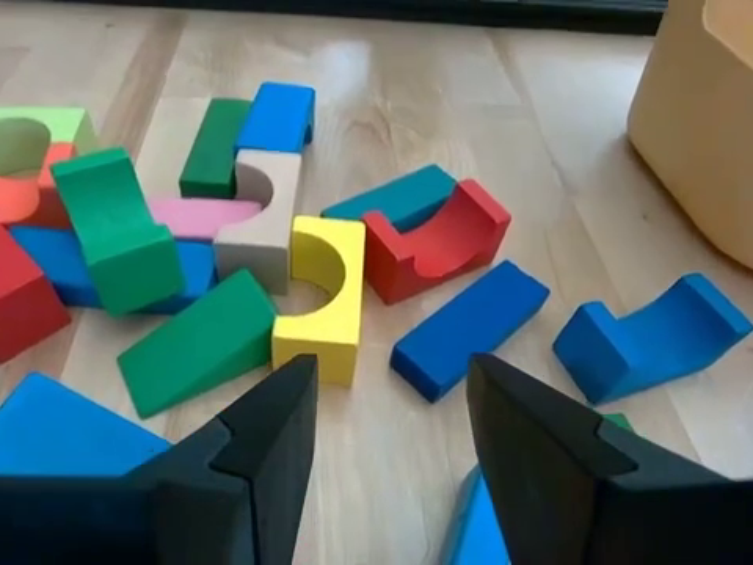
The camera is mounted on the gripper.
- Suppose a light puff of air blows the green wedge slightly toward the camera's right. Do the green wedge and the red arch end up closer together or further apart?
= closer together
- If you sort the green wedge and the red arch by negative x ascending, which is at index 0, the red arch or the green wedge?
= the red arch
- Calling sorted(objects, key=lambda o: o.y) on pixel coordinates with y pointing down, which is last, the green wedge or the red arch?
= the green wedge
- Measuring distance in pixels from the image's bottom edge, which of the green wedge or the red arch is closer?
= the green wedge
